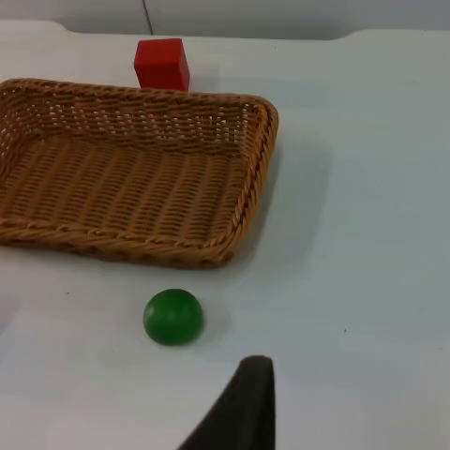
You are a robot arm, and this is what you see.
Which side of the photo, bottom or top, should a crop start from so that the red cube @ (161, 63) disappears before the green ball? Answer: top
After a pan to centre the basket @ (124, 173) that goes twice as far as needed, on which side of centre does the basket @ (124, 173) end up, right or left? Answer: right
